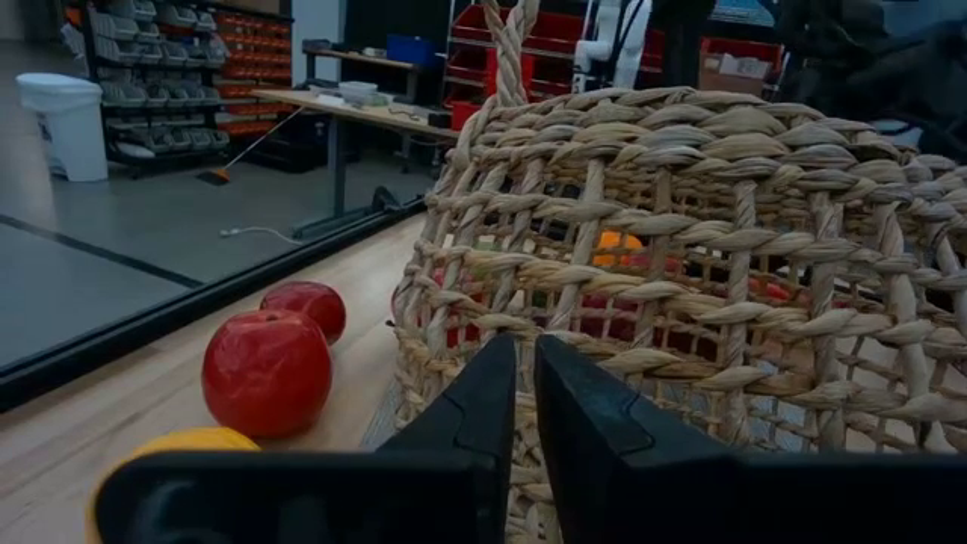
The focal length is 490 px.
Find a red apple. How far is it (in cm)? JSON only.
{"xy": [266, 370], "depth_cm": 28.3}
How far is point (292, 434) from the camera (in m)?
0.31
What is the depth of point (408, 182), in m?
4.14
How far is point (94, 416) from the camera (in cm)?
29.9
